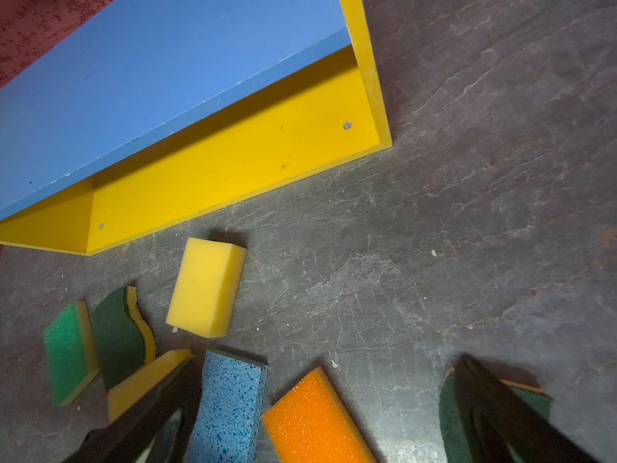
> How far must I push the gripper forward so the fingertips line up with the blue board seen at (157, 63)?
Approx. 201 mm
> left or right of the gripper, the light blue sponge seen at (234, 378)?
Left
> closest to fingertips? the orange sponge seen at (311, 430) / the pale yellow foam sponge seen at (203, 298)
The orange sponge
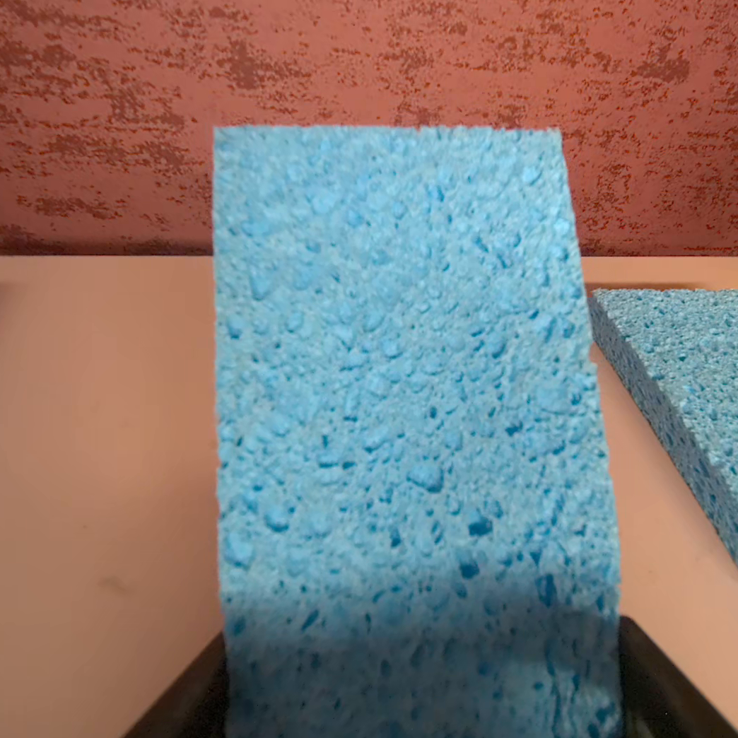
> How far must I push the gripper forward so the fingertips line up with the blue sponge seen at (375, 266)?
Approx. 22 mm
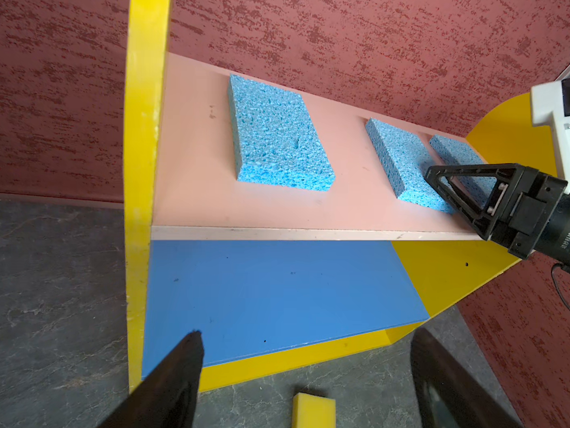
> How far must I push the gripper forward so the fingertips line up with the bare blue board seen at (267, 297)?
Approx. 251 mm
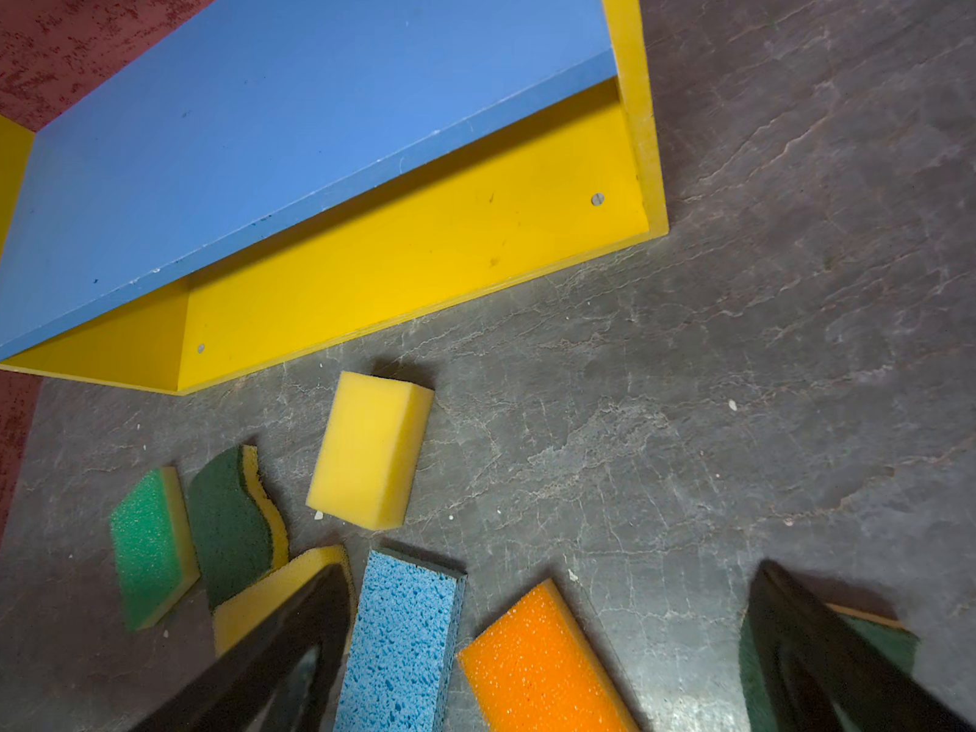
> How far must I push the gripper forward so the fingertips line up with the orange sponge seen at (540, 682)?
Approx. 69 mm
